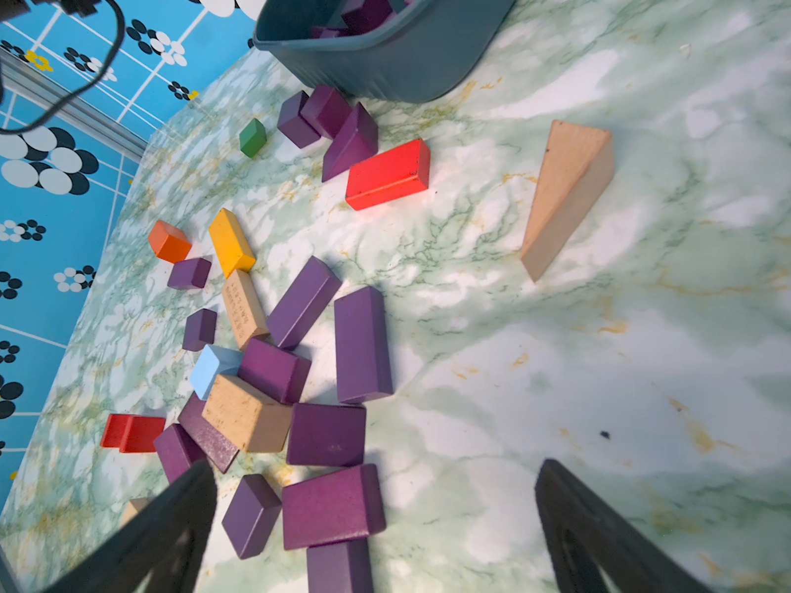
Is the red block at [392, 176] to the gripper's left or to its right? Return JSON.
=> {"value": "right"}
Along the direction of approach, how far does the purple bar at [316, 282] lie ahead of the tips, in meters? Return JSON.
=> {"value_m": 0.143}
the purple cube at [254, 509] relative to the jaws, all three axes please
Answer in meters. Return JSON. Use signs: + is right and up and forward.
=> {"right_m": -0.066, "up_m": -0.104, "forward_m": 0.056}
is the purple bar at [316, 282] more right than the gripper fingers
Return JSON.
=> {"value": false}
